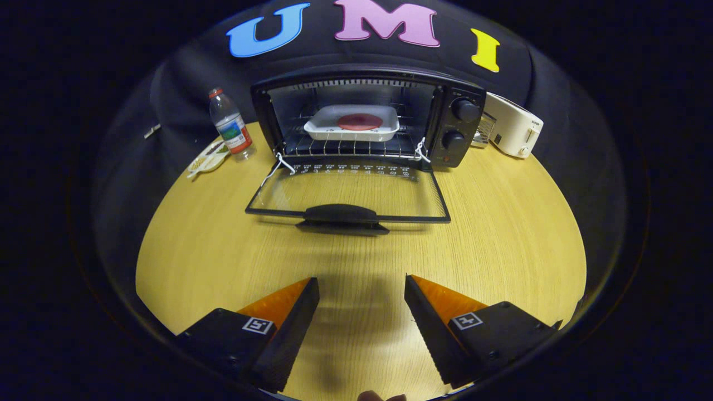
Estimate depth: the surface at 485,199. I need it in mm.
237
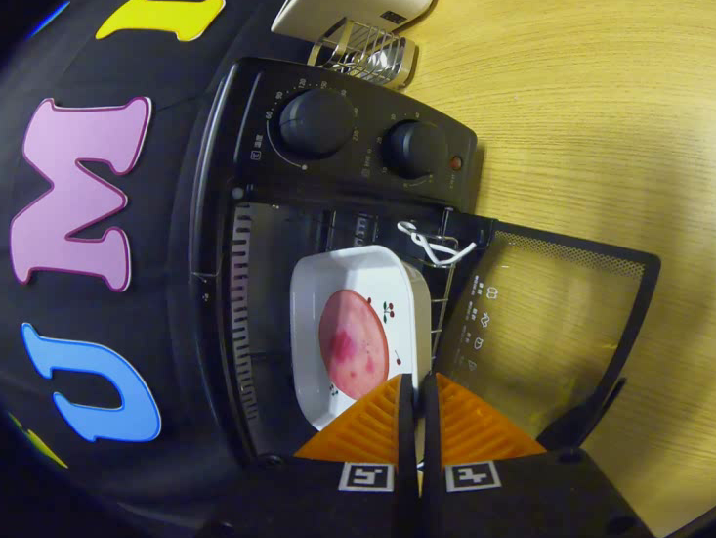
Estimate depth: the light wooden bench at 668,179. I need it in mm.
89
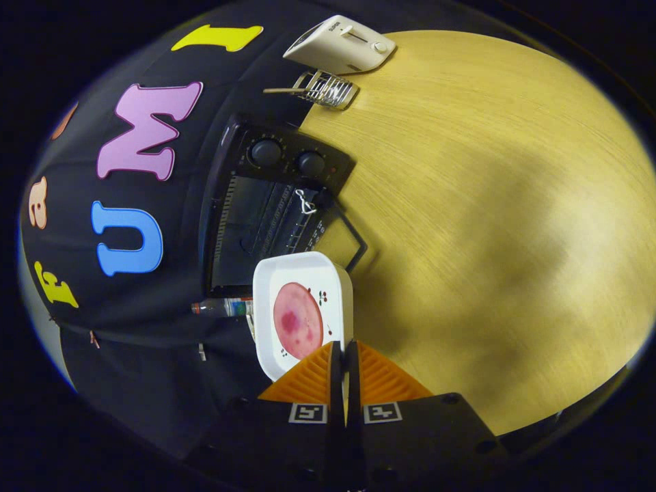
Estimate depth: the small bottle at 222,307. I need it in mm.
342
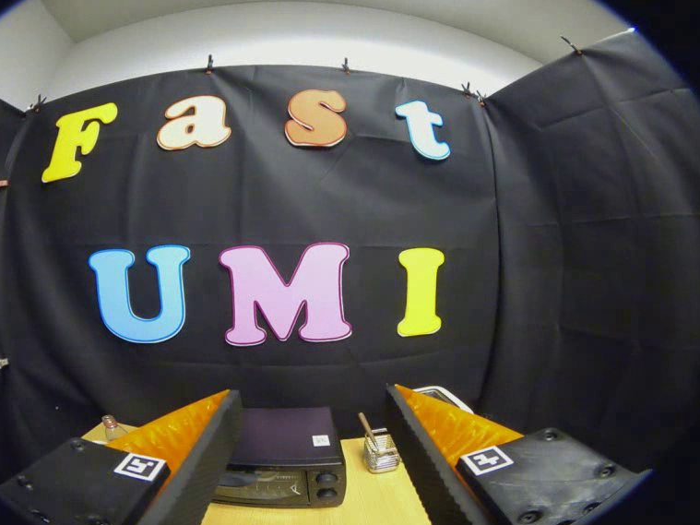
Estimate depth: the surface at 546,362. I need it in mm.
739
